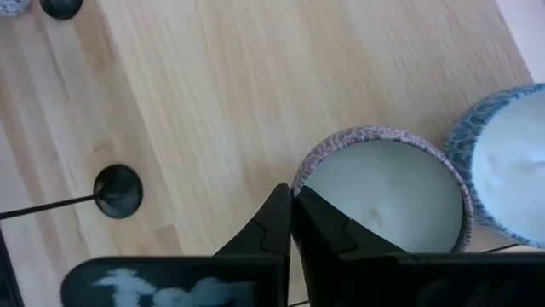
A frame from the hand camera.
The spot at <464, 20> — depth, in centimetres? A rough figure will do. ~17 cm
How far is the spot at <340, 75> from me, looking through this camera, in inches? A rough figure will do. ~7 in
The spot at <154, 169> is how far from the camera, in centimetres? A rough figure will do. ~34 cm
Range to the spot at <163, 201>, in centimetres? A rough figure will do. ~34 cm
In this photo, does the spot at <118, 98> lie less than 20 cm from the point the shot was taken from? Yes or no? no
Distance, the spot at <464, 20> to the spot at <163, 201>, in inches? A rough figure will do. ~13 in
